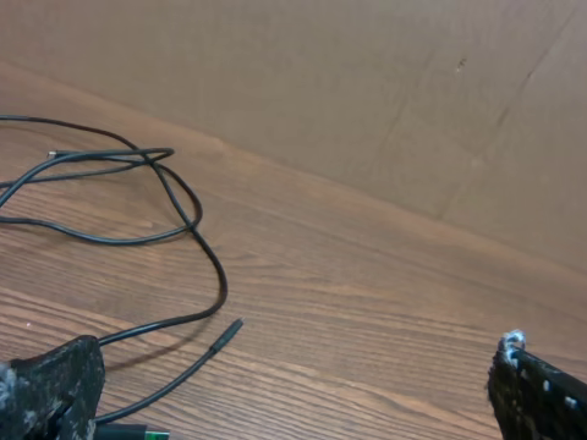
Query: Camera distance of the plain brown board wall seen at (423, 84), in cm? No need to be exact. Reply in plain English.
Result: Looks like 56 cm.
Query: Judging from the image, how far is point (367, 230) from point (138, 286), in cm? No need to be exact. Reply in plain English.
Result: roughly 32 cm
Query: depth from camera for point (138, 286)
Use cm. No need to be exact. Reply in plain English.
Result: Close to 32 cm.
